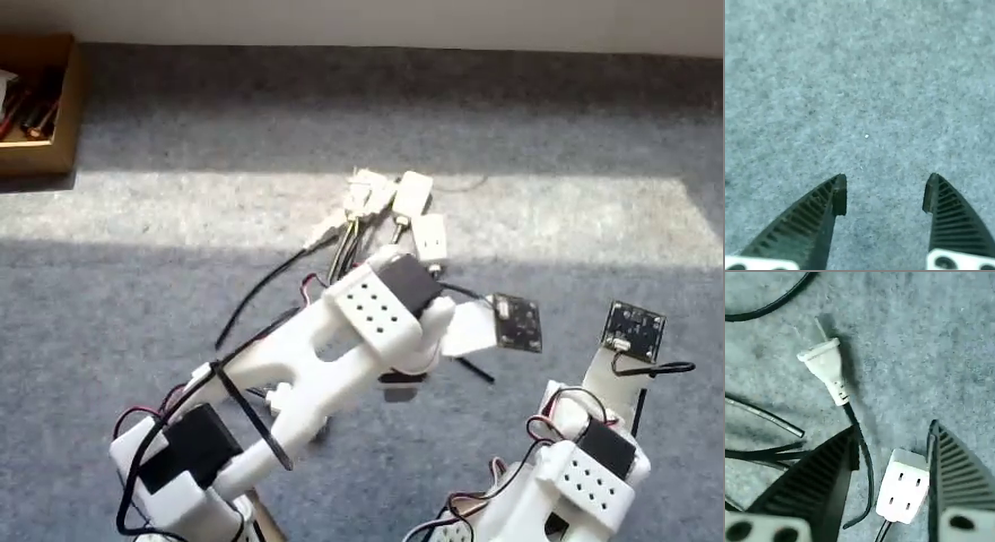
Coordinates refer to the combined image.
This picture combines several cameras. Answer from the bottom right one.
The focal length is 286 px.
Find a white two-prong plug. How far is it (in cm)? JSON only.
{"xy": [824, 364], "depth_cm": 16.4}
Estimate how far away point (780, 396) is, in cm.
18.4
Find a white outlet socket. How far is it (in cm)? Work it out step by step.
Position in the image: (902, 492)
Edges: (892, 521), (915, 453)
Size in pixels = sqrt((915 - 892)^2 + (521 - 453)^2) = 72 px
Real size ≈ 5.2 cm
Distance from the camera = focal length * real size / size in pixels = 286 * 5.2 / 72 = 20.7 cm
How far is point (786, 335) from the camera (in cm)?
16.7
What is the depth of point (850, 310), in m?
0.159
